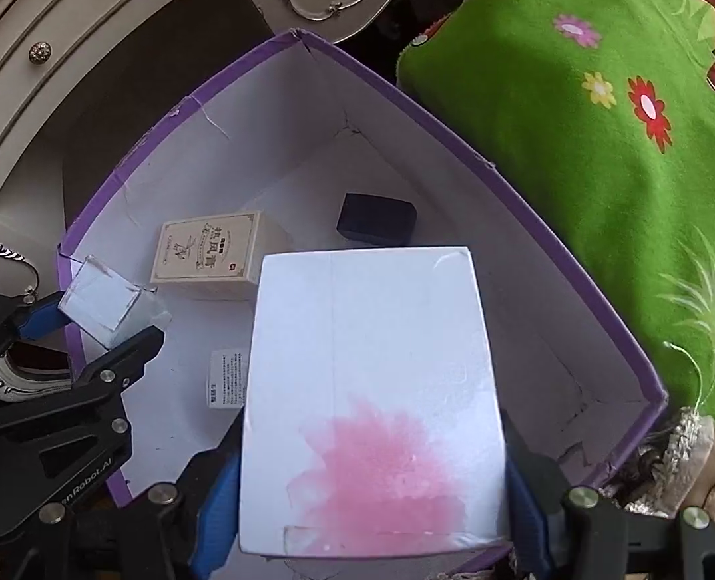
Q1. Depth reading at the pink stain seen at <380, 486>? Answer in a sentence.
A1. It's about 8.5 cm away.

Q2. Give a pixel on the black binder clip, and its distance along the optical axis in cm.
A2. I can't tell, because I don't see any black binder clip.

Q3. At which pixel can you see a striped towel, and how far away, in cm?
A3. I don't see any striped towel in this image.

